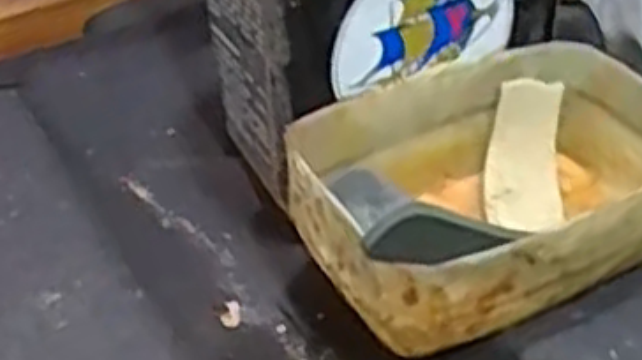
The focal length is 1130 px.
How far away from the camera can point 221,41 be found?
0.617m

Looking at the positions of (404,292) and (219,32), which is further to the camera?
(219,32)

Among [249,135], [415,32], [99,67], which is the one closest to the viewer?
[415,32]

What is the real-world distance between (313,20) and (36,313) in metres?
0.199

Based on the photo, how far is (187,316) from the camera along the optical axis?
0.574 m

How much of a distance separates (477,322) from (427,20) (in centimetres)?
15.6

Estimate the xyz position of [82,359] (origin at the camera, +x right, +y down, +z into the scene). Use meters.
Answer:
(-0.114, 0.085, 0.527)

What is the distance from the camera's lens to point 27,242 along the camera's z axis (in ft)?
1.968

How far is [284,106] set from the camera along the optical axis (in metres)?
0.552

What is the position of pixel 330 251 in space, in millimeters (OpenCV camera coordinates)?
(4, 33, 515)

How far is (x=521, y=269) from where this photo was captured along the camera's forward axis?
1.611 feet

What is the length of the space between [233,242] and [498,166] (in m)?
0.155

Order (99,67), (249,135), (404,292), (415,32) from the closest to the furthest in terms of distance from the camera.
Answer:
(404,292), (415,32), (249,135), (99,67)

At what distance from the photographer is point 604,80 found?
0.596m

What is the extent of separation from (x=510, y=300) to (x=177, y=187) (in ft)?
0.846

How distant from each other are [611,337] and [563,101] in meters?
0.141

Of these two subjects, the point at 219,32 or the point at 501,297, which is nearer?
the point at 501,297

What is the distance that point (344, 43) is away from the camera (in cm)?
55.0

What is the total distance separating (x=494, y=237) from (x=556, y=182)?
0.456ft

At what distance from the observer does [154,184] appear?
696 mm

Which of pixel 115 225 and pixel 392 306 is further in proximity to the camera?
pixel 115 225

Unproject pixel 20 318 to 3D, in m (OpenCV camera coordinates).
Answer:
(-0.150, 0.069, 0.550)

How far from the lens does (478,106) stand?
606mm
